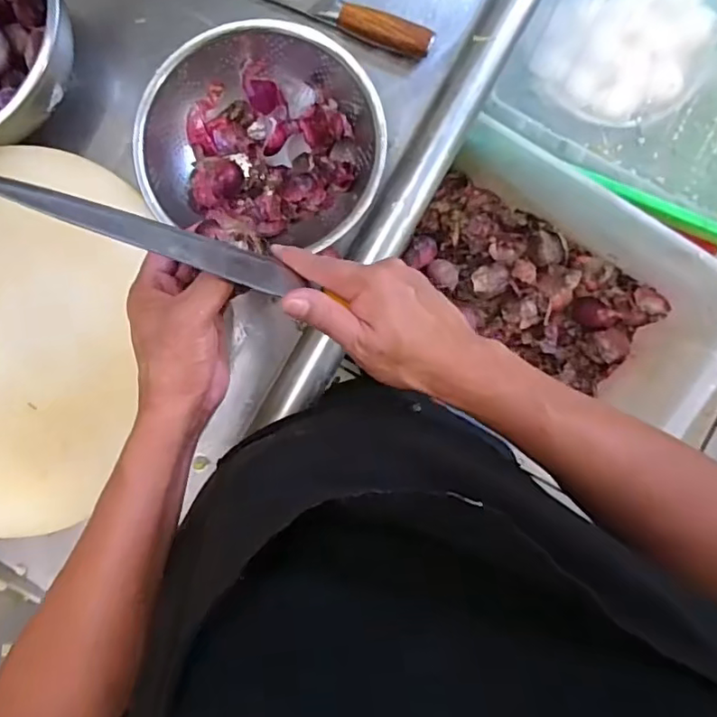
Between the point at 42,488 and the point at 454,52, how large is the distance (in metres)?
0.607

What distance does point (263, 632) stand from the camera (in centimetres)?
23.2

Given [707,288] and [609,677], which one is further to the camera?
[707,288]

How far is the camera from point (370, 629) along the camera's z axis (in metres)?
0.250

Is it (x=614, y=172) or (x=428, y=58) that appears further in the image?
(x=614, y=172)

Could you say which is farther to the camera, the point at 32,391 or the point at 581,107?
the point at 581,107

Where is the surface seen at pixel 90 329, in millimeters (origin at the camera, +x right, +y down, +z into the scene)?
(-267, -31, 533)

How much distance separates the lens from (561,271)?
82.7cm

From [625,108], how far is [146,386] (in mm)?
721

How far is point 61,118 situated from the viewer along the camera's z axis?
1.917 ft

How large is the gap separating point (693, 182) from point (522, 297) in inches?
10.70

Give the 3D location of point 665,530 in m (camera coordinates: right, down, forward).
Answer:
(0.156, 0.084, 0.349)

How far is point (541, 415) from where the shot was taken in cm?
38.1

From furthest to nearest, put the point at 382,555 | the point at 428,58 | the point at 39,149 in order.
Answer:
the point at 428,58, the point at 39,149, the point at 382,555

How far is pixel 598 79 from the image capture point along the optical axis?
75.4 cm

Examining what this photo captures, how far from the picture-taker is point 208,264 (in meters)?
0.334

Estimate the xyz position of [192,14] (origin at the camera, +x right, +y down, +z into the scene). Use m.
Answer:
(-0.189, -0.395, 0.580)

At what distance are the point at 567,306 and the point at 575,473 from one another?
51.9 cm

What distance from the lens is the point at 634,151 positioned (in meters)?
0.787

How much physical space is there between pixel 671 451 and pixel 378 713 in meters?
0.222

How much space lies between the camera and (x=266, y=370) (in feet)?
2.029

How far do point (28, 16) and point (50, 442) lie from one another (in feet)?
1.414

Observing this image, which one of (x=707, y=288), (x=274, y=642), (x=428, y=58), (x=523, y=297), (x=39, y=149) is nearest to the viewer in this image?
(x=274, y=642)
